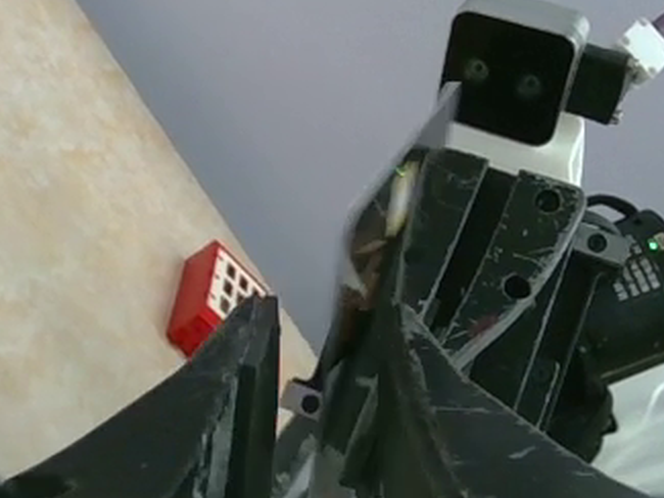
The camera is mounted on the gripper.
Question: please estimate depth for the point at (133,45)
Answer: Roughly 82.9 cm.

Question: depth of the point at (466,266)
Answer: Roughly 25.3 cm.

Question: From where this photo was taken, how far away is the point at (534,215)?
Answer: Roughly 26.3 cm.

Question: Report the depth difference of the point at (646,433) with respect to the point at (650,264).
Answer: Roughly 8.5 cm.

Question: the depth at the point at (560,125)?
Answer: Roughly 29.5 cm.

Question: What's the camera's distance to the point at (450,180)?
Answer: Roughly 27.0 cm.

